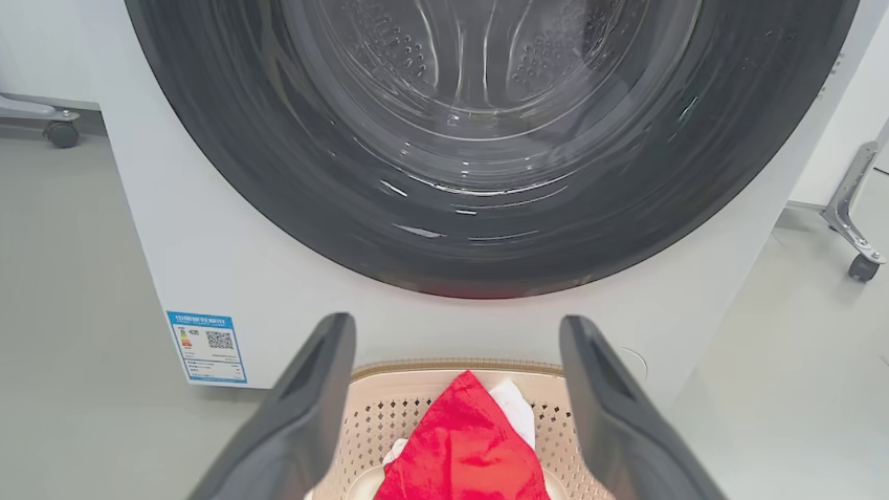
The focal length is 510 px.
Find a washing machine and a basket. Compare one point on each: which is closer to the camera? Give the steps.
Washing machine: pixel (460, 83), depth ≈ 41.6 cm
Basket: pixel (395, 392), depth ≈ 47.2 cm
Comparison: 41.6 < 47.2
Closer: washing machine
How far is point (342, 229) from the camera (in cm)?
40.4
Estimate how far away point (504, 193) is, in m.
0.424
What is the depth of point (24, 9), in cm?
75.2
